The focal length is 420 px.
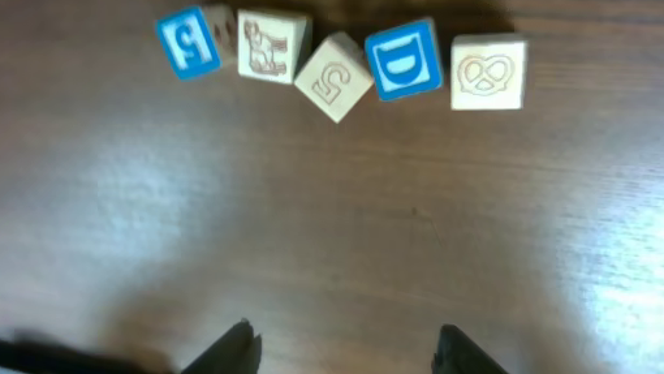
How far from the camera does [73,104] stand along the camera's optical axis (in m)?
0.302

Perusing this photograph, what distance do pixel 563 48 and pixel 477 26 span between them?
42 millimetres

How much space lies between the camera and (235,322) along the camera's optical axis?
1.154ft

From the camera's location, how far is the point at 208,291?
0.344m

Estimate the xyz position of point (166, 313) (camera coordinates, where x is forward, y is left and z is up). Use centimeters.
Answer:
(37.2, 14.5, -11.1)

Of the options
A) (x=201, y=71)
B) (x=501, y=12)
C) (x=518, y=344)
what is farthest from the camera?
(x=518, y=344)

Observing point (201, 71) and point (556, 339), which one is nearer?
point (201, 71)

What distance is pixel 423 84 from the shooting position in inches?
7.74

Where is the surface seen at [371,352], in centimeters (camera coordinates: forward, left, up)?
(32.2, -3.1, -12.7)

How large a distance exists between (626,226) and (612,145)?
4.9cm

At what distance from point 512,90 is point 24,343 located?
0.544m

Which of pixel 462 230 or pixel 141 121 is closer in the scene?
pixel 462 230

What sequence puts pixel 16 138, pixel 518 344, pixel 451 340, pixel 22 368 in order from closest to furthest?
1. pixel 451 340
2. pixel 518 344
3. pixel 16 138
4. pixel 22 368

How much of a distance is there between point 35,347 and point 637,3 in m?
0.592

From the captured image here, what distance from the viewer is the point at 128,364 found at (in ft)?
1.390

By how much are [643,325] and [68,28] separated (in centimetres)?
40.6

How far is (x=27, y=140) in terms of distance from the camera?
12.99 inches

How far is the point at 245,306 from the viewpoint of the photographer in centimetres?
34.0

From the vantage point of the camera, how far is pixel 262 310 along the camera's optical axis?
1.103 ft

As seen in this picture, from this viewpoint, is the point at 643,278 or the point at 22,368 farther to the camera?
the point at 22,368

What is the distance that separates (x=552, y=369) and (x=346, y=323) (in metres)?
0.145

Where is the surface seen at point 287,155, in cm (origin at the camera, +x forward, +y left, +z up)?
(27.0, 2.8, 2.0)

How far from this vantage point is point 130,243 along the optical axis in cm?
34.6
